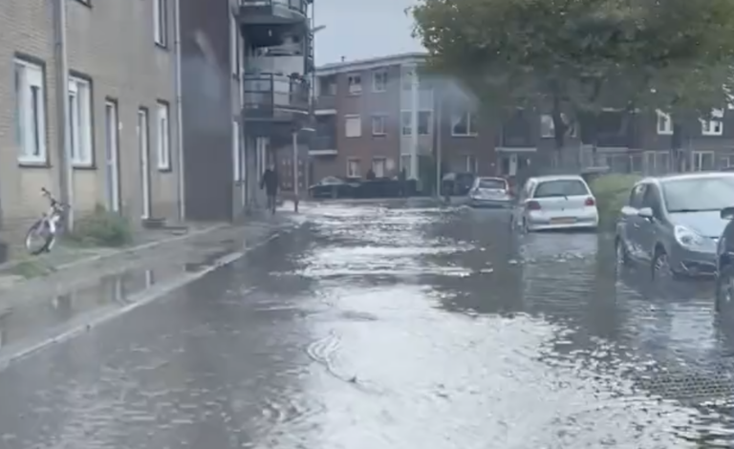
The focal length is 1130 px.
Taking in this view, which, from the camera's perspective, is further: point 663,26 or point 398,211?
point 398,211

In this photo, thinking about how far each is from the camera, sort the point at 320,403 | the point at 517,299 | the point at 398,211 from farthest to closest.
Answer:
1. the point at 398,211
2. the point at 517,299
3. the point at 320,403

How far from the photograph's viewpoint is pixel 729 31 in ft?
128

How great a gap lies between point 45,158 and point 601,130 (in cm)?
3823

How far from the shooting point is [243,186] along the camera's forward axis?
37.8 metres

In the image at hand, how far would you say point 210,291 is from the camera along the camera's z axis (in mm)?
15023

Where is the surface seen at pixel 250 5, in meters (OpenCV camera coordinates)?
(-3.65, -6.90, 35.69)

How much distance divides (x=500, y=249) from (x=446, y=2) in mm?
22358

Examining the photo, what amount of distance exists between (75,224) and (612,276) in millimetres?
9618

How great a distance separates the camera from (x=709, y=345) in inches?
398

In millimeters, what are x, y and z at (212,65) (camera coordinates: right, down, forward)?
(-4396, -4533, 32312)

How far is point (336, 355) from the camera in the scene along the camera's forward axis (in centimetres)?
972

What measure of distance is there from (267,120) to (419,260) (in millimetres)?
17898

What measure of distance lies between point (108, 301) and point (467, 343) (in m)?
5.43

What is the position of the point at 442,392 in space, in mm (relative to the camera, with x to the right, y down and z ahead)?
(540, 1207, 8164)

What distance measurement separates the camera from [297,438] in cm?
686

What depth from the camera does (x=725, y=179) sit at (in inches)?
623

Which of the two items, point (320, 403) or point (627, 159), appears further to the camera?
point (627, 159)

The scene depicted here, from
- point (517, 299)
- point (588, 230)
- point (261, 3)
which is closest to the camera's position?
point (517, 299)

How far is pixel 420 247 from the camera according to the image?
2311 centimetres

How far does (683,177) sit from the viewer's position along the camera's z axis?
1603 centimetres

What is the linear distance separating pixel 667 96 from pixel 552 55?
4.40m

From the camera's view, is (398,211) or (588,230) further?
(398,211)
